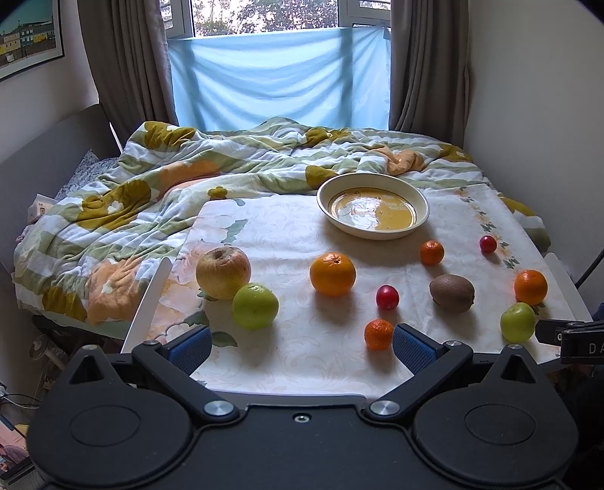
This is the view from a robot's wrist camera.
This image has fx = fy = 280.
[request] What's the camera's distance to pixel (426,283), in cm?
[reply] 36.3
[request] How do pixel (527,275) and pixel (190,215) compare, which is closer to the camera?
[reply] pixel (527,275)
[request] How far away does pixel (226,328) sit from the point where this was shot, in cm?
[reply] 32.8
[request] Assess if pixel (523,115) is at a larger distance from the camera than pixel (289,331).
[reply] Yes.
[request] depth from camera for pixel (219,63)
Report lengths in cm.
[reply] 125.1
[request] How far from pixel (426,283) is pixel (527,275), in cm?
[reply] 16.3
